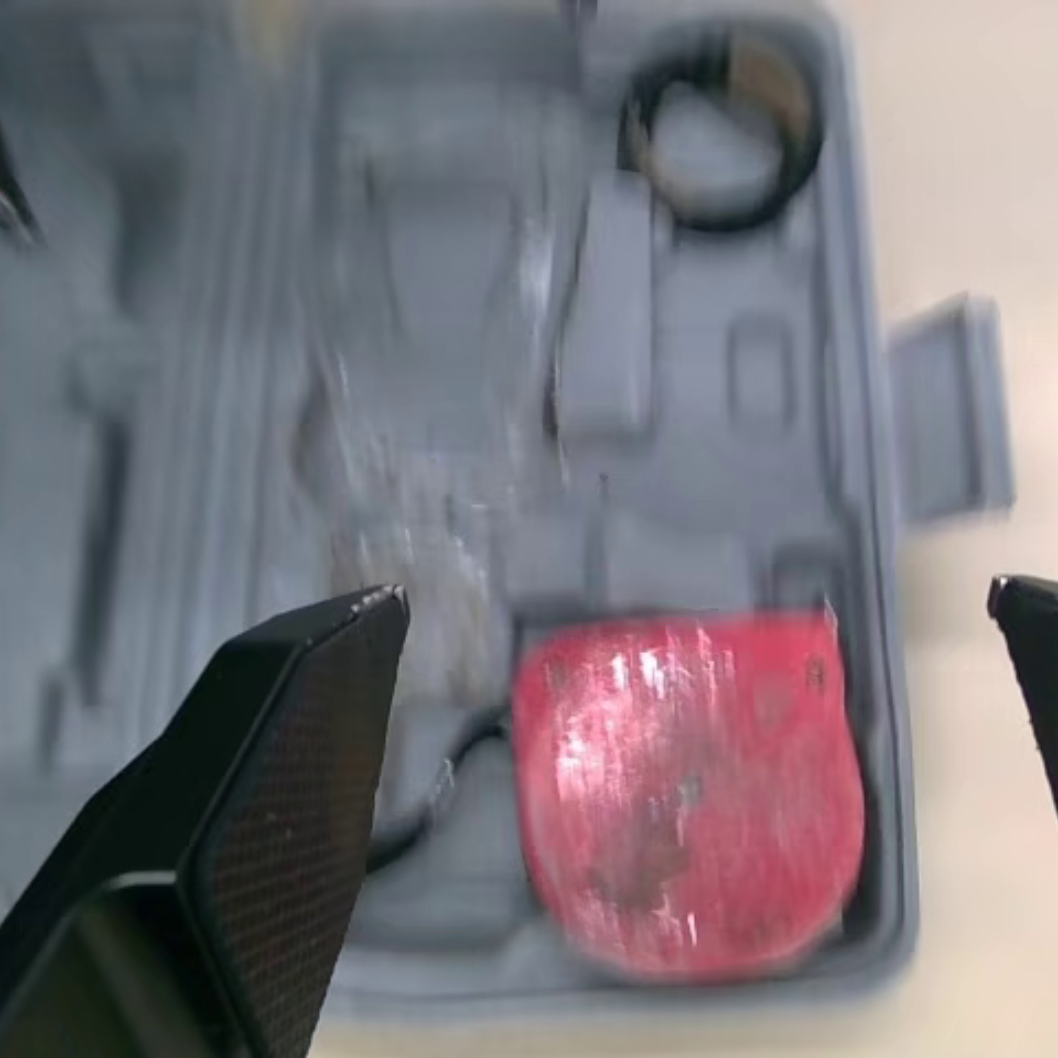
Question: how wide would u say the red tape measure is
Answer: Close to 2.3 in.

